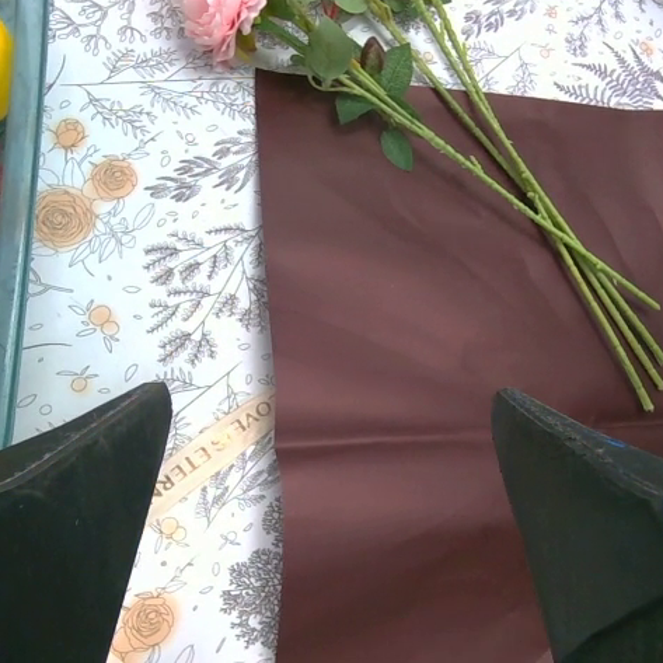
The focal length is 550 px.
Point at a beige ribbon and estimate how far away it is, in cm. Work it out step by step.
Pixel: (215, 449)
Edges: (196, 437), (220, 468)
Size in pixels = √((220 - 196)² + (468 - 437)²) = 39 px
True size ≈ 2.4 cm
Distance from the camera = focal length × true size / size in pixels = 550 × 2.4 / 39 = 33.8 cm
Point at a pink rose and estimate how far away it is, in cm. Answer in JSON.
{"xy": [219, 14], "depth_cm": 33.0}
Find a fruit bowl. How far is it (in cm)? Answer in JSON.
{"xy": [16, 159], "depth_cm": 25.1}
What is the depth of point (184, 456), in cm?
32.5
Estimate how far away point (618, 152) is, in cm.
45.0
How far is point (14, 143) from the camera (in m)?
0.25
